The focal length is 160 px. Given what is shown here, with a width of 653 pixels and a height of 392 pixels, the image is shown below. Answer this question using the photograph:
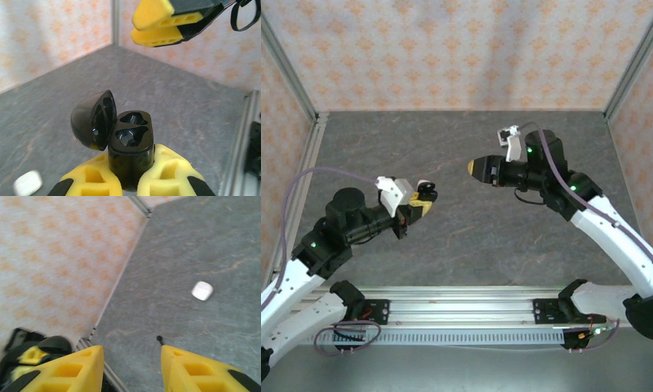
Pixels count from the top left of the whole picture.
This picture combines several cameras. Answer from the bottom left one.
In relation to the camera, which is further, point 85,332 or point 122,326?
point 85,332

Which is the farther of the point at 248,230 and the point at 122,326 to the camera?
the point at 122,326

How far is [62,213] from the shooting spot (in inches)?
24.53

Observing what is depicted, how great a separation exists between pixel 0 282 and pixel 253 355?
2.483ft

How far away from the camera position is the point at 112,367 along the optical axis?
0.55 metres

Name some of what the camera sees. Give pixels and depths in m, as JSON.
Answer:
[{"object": "bench", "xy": [211, 237], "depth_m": 0.466}]

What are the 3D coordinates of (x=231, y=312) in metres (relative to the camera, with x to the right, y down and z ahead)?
(0.221, 0.045, 0.354)

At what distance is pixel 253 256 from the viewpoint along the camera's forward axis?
0.37 meters

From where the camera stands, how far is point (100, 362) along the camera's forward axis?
0.276ft

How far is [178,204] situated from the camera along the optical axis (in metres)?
0.64

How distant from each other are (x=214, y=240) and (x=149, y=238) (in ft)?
0.98

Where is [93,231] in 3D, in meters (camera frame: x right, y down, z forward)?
(-0.172, -0.274, 0.709)

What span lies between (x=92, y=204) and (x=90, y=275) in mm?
307

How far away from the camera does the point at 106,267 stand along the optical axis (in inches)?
30.82

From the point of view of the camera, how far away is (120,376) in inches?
20.08

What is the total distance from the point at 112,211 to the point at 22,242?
1.318ft

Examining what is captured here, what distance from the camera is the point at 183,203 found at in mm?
617

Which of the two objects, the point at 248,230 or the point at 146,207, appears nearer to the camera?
the point at 248,230
